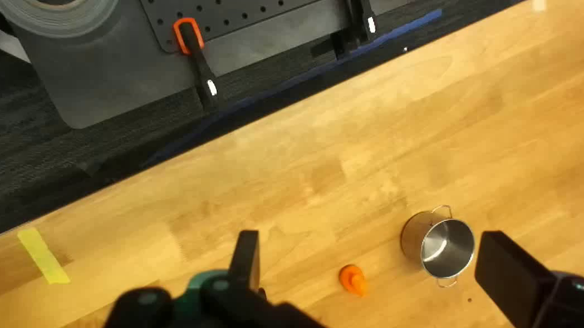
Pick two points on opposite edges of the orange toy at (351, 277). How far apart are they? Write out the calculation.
Actual size ≈ 5.3 cm
Opposite edges: (342, 268), (366, 292)
Size in pixels = √((366 − 342)² + (292 − 268)²) = 34 px
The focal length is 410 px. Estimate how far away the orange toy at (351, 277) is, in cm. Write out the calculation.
Depth = focal length × actual size ÷ size in pixels = 410 × 5.3 ÷ 34 = 63.9 cm
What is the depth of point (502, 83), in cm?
66.5
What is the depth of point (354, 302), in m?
0.675
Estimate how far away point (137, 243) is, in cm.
57.1
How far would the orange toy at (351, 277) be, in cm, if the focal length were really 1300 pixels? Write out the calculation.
Depth = focal length × actual size ÷ size in pixels = 1300 × 5.3 ÷ 34 = 202.6 cm
